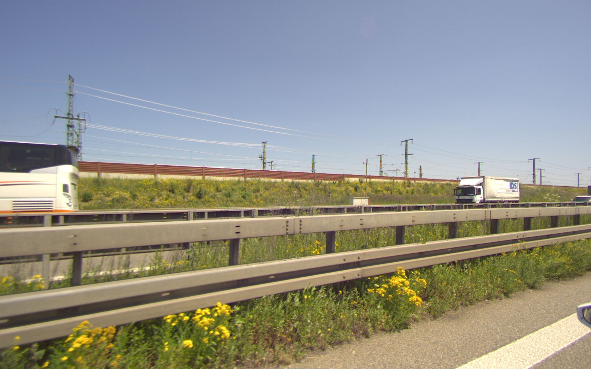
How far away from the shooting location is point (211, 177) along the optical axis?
33.4m

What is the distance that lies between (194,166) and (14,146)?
2332cm

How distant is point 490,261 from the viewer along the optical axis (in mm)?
5002

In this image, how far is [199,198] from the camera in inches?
1174

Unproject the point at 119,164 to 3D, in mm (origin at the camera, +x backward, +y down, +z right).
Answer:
(-12443, -877, -7313)

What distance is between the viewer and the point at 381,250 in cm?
378

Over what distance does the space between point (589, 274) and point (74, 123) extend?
4667 centimetres

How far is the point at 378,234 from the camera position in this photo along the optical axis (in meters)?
6.48

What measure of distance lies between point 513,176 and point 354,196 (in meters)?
20.7

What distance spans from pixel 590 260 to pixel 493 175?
3166 centimetres

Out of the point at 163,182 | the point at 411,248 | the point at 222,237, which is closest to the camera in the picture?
the point at 222,237

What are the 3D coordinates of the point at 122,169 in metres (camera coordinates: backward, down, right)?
(-12.48, -0.70, -7.24)

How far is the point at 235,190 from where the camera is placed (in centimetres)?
3277

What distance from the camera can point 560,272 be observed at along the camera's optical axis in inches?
209

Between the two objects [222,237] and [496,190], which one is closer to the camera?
[222,237]

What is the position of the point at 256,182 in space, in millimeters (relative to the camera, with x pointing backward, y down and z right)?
(-34931, -481, -4762)

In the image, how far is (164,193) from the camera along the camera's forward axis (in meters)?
28.7

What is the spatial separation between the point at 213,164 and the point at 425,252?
109 feet

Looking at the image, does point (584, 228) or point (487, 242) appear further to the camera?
point (584, 228)

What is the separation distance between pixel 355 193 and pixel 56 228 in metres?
35.7

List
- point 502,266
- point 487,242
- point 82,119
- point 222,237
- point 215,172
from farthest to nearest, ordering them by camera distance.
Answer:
point 82,119
point 215,172
point 487,242
point 502,266
point 222,237

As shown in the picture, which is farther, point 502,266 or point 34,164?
point 34,164

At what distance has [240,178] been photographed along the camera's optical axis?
1398 inches
